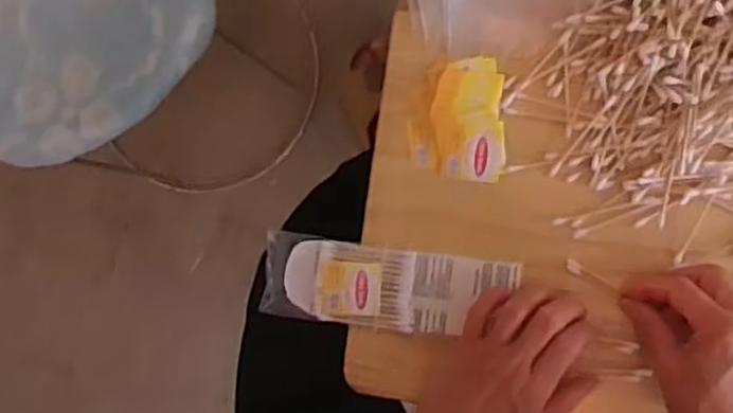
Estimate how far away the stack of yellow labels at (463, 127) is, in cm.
57.2
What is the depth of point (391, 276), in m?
0.572
